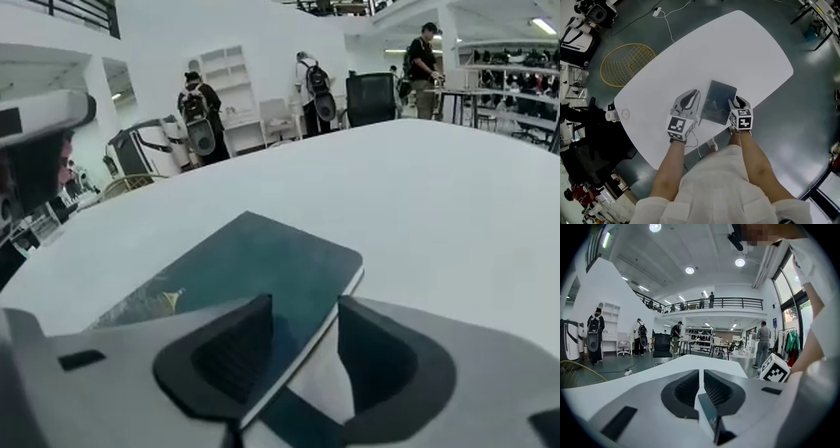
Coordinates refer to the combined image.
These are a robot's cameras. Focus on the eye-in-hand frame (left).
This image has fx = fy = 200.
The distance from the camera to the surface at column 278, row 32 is 8.1 feet.
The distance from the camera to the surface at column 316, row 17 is 7.8 feet.
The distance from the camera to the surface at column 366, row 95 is 5.1 feet.
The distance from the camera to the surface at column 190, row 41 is 7.7 feet.
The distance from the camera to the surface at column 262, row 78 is 9.5 feet.
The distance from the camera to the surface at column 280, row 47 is 8.6 feet.
